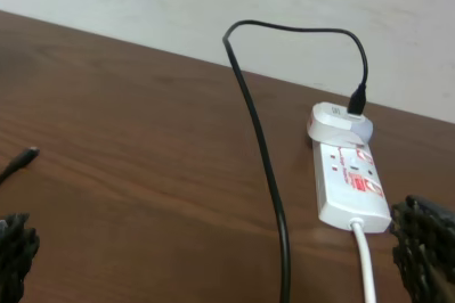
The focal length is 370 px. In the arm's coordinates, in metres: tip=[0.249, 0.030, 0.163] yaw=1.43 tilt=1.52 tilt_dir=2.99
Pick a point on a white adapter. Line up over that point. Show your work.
White adapter: pixel (352, 202)
Where the gripper would land: below the picture
Gap right in the picture ≈ 0.169 m
Gap up in the picture ≈ 0.193 m
Picture right, in the arm's axes = (cos(yaw), sin(yaw)) = (cos(1.43), sin(1.43)) = (0.140, 0.990)
Picture up, in the arm's axes = (-sin(yaw), cos(yaw)) = (-0.990, 0.140)
Move = gap right × picture right + gap up × picture up = 0.169 × (0.140, 0.990) + 0.193 × (-0.990, 0.140) = (-0.167, 0.194) m
Goal = tip + move = (0.249, 0.030) + (-0.167, 0.194) = (0.082, 0.224) m
Length of the move = √((-0.167)² + 0.194²) = 0.256 m
Lined up already (within 0.02 m)? 0.256 ≥ 0.02, so no
